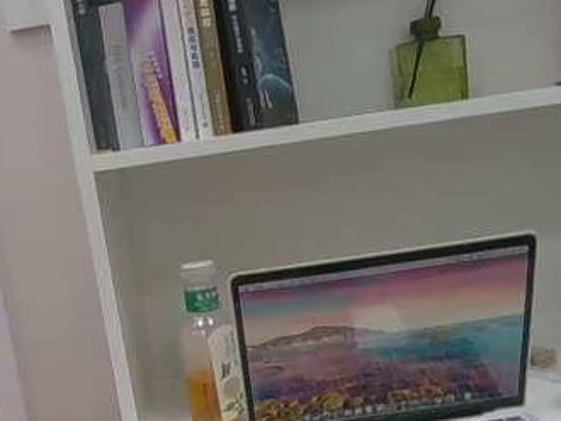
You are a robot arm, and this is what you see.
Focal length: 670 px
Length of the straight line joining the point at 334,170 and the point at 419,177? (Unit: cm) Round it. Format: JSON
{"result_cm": 3}
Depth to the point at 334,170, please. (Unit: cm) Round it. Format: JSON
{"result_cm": 26}
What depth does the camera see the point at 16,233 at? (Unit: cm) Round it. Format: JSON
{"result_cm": 23}
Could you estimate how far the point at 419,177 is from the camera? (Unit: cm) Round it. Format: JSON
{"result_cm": 26}
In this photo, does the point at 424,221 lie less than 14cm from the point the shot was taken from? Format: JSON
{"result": false}
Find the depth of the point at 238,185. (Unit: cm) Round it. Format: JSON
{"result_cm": 25}
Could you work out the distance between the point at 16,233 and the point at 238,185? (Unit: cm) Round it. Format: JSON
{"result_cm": 8}
